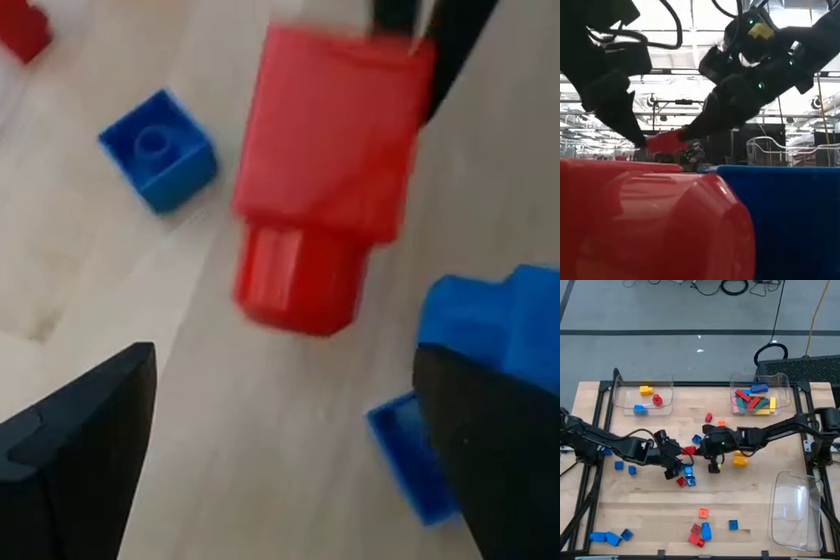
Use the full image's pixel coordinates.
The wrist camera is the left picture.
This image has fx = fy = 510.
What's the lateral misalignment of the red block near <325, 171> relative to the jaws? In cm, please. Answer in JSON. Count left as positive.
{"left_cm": -0.7}
